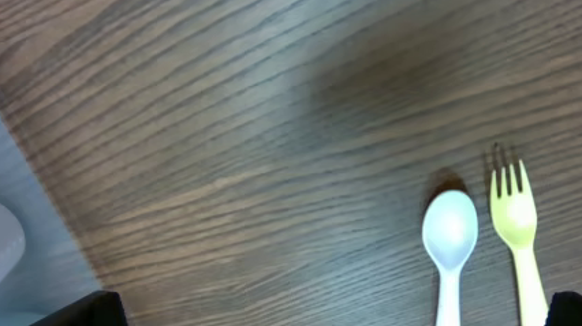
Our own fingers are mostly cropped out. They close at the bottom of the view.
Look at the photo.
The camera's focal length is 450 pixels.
[request] Distance from the jaw tips to the green fork @ [513, 205] along the approach axis? A rough figure will do.
[reply] about 152 mm
[request] Tell me the sideways offset of the green fork @ [513, 205] relative to the end effector. A rough figure will do.
[reply] 107 mm to the right
